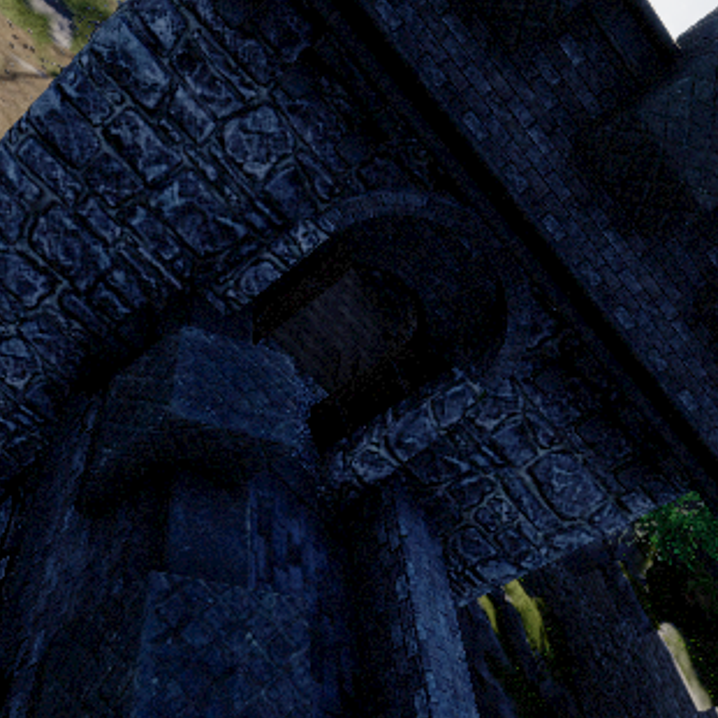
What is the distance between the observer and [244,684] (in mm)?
5381

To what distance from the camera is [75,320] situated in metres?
10.1

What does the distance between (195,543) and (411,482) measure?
4.78 m

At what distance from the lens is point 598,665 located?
30.7 meters

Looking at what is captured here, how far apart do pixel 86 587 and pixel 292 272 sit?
527 centimetres

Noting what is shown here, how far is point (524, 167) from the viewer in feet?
26.8

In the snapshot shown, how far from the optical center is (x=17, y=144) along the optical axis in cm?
893

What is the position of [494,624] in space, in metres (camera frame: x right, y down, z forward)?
(5.15, 10.14, 29.27)

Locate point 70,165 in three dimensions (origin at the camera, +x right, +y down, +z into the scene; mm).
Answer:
(-3590, -2409, 8954)

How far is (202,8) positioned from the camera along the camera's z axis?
26.1ft

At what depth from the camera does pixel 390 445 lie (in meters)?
10.6

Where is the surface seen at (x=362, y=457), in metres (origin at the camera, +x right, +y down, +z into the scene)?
(0.03, 1.40, 10.79)

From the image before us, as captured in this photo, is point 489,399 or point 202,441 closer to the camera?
point 202,441

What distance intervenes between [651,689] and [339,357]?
22985 mm

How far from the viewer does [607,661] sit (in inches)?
1204

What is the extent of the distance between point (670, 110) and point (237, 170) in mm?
4802

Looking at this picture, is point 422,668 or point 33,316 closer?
point 422,668

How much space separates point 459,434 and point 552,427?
127 cm

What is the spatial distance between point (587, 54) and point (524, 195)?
5.17 ft

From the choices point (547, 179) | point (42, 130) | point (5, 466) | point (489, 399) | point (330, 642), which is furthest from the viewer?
point (5, 466)

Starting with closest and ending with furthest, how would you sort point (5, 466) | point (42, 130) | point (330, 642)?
point (42, 130)
point (330, 642)
point (5, 466)

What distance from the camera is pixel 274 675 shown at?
218 inches

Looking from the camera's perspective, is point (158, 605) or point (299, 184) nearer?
point (158, 605)
